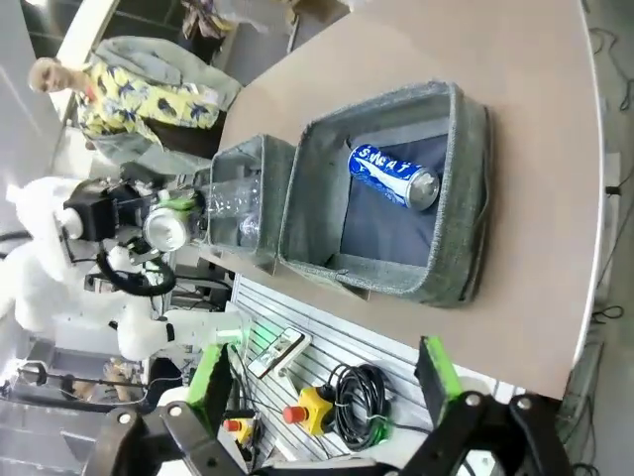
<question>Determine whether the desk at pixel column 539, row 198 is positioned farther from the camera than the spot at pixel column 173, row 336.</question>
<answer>nope</answer>
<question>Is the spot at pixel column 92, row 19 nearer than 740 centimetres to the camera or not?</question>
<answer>yep</answer>
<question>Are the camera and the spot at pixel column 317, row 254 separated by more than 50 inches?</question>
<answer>nope</answer>
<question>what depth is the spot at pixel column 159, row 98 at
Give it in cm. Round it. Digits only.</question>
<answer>115</answer>
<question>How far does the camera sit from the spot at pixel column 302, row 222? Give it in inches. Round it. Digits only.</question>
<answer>21</answer>
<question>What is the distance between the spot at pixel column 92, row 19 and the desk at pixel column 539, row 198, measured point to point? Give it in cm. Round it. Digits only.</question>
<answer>527</answer>
